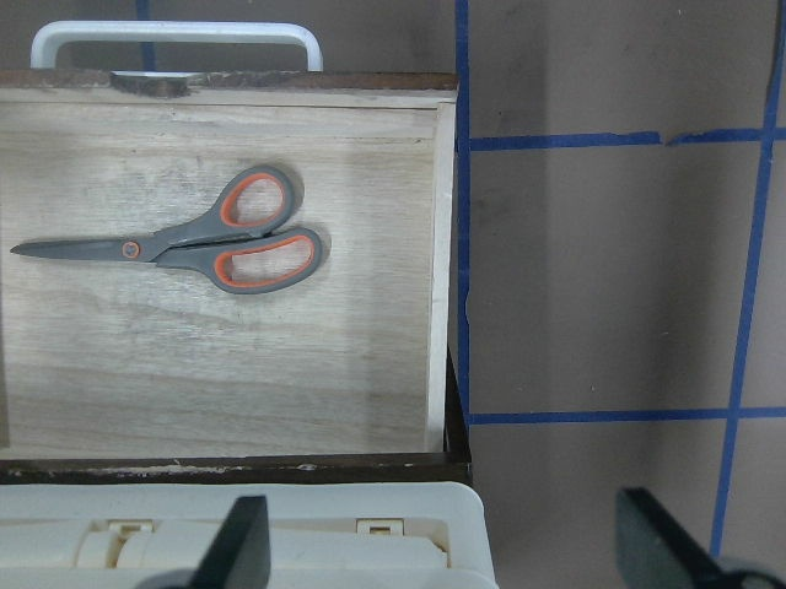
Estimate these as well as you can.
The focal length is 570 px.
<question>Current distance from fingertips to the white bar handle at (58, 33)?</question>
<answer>Around 32.8 centimetres.</answer>
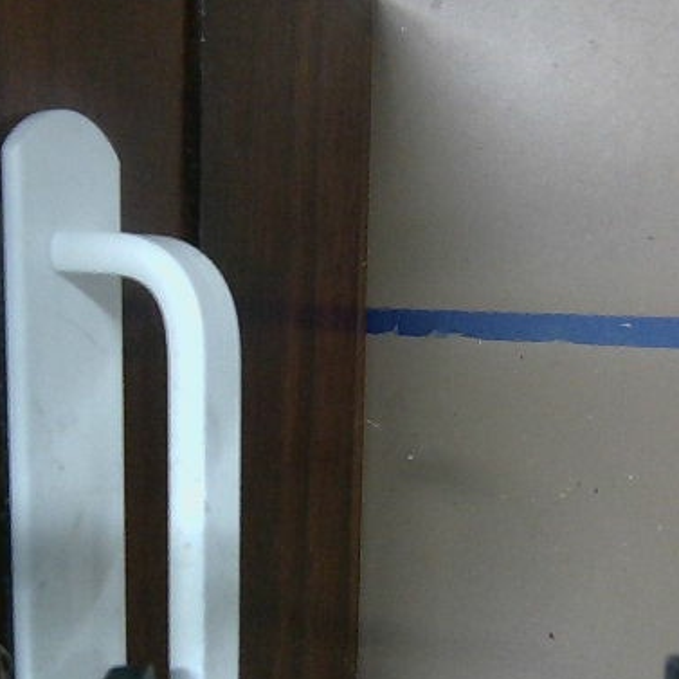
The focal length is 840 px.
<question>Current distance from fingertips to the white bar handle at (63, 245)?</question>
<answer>Around 10.1 centimetres.</answer>
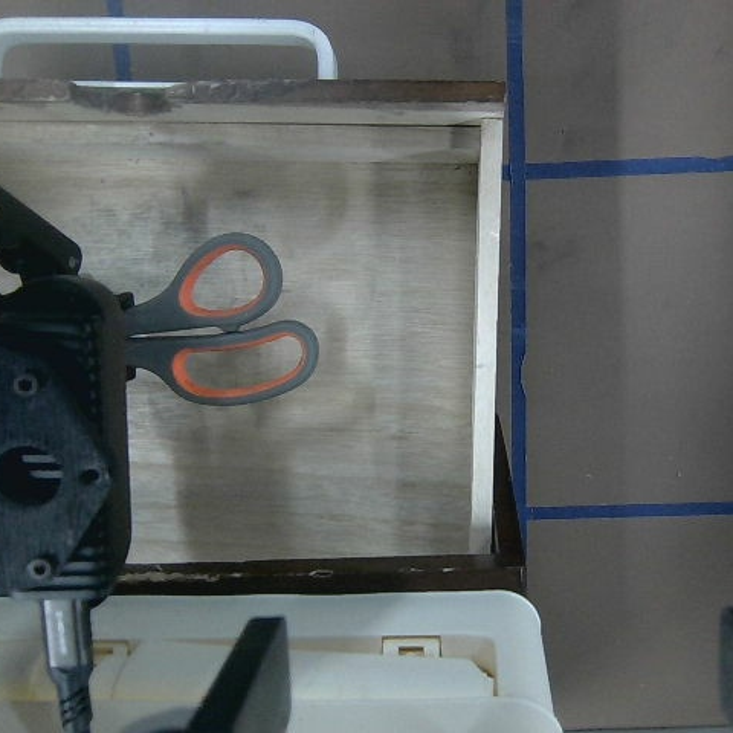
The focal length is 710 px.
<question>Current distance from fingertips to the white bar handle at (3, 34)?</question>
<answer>Around 33.9 centimetres.</answer>
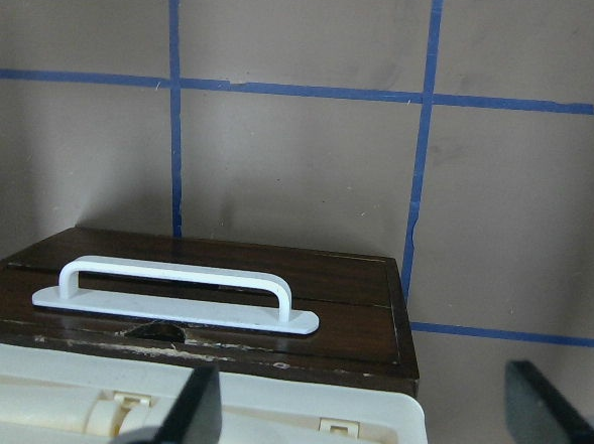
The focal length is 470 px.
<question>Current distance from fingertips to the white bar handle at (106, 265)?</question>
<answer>Around 23.4 centimetres.</answer>
